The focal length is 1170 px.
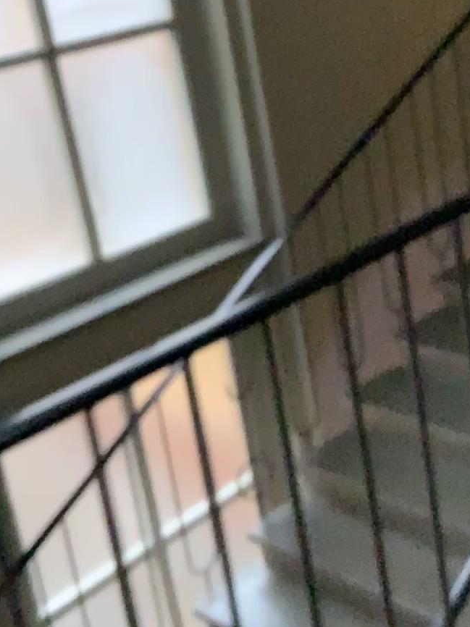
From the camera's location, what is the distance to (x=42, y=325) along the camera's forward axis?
14.7ft

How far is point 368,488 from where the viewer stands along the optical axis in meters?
3.34

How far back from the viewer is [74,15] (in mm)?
4505

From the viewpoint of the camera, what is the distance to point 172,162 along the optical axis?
4.97 metres

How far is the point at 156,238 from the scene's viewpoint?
16.1ft

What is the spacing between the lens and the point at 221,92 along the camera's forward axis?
16.1 feet

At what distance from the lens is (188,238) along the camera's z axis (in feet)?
16.4
